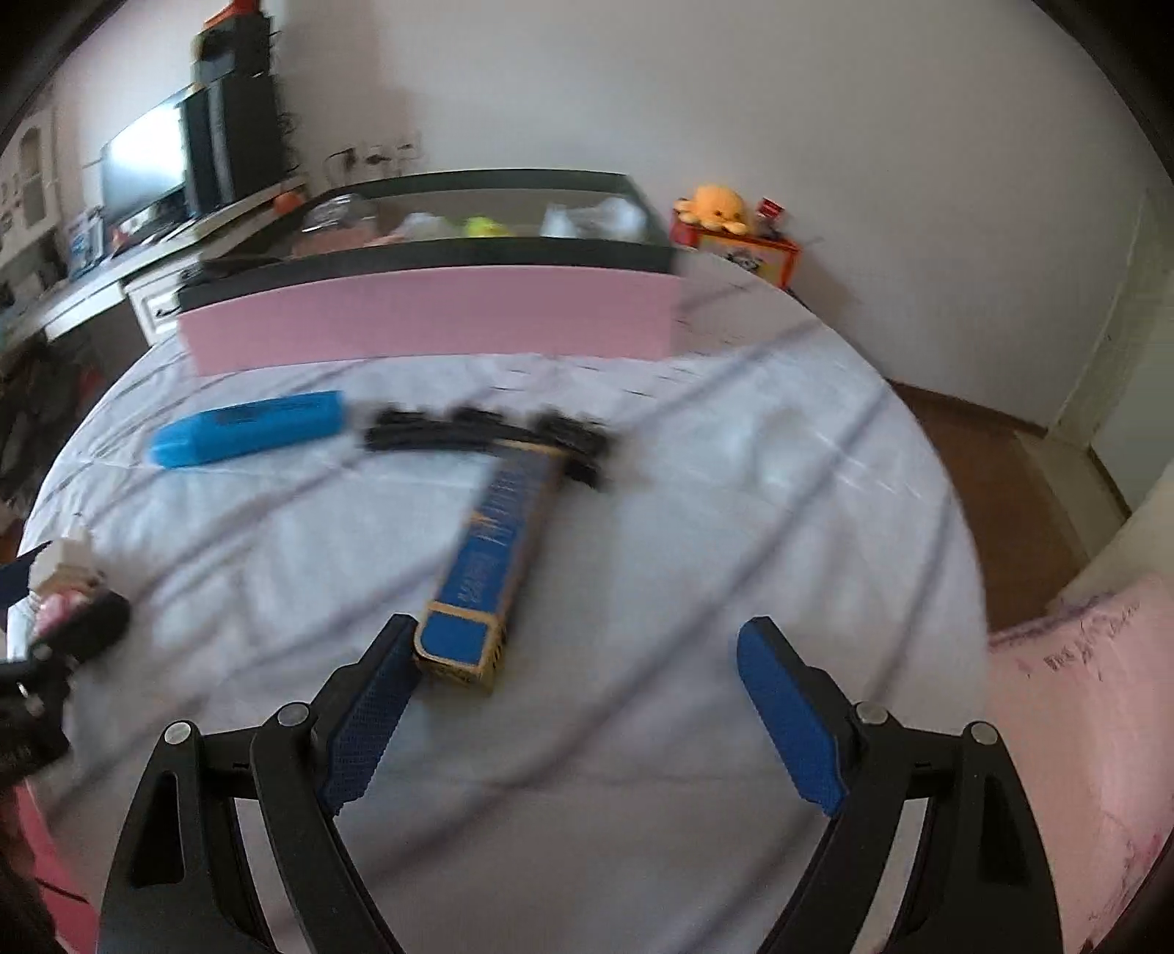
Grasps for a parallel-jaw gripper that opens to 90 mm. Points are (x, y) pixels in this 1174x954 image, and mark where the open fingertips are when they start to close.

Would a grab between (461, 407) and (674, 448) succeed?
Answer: No

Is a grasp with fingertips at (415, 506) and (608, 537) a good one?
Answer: Yes

